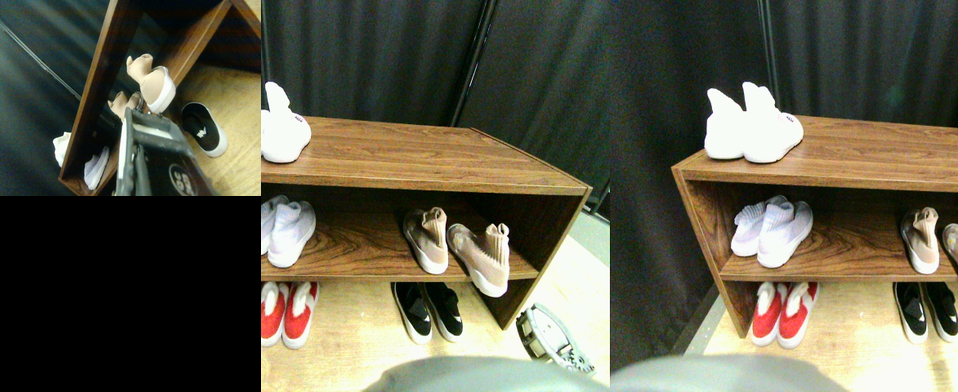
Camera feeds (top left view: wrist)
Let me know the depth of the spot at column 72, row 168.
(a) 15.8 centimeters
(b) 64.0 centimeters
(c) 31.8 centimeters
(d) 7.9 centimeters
c
